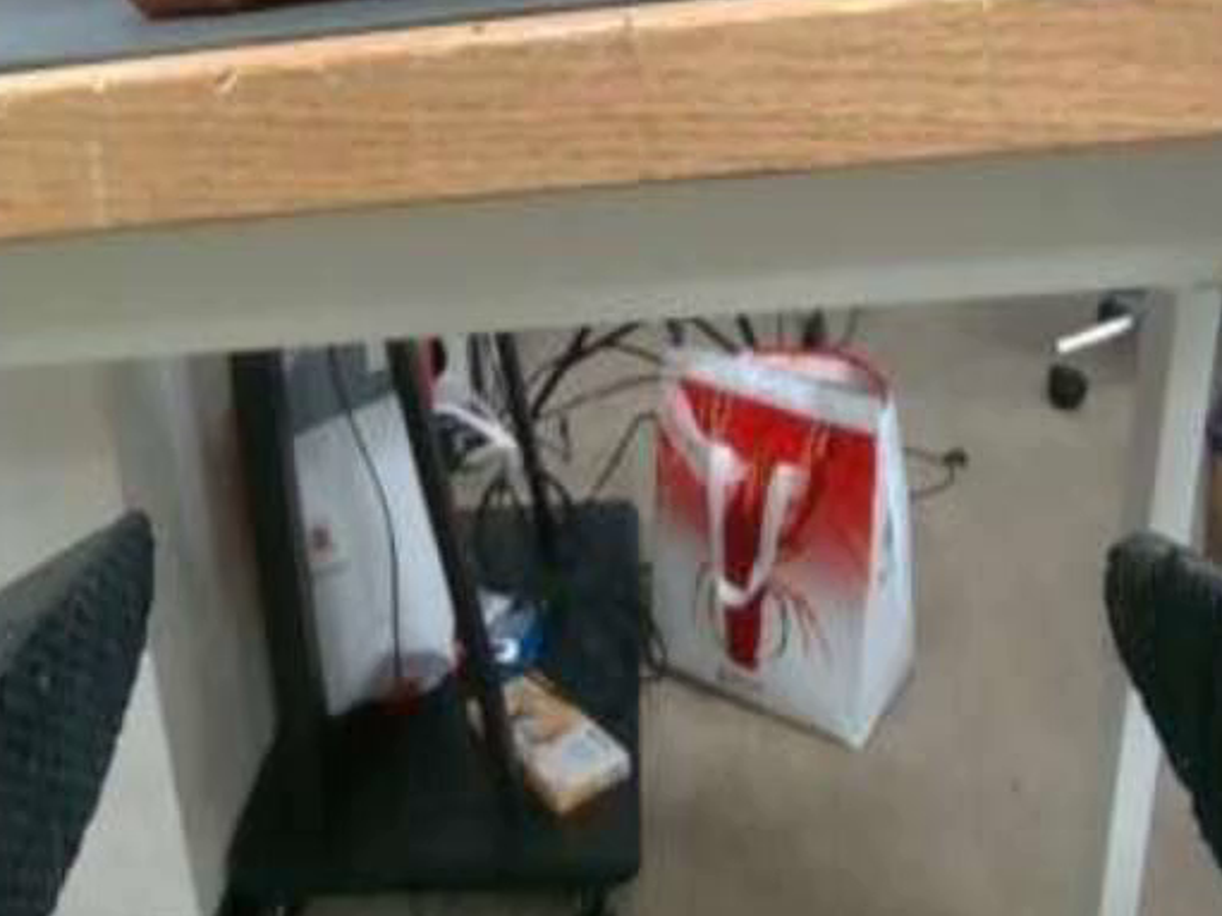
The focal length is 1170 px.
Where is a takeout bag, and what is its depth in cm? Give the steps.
Position in the image: (783, 536)
Edges: (654, 548), (909, 548)
Apparent size = 909 − 654 = 255 px
Physical size ≈ 32.7 cm
Distance from the camera = focal length × physical size / apparent size = 1170 × 32.7 / 255 = 150.0 cm
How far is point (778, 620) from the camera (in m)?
1.465
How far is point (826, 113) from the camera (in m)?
0.210
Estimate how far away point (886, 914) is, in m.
1.181
